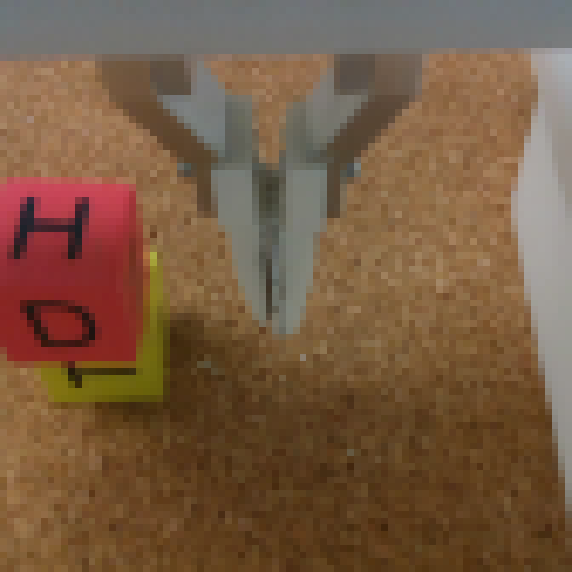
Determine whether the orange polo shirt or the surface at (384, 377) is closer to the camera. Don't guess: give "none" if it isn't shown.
none
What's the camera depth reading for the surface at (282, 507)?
Roughly 0.205 m from the viewpoint.
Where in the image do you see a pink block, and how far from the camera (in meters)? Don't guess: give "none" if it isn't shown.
(71, 268), 0.166 m
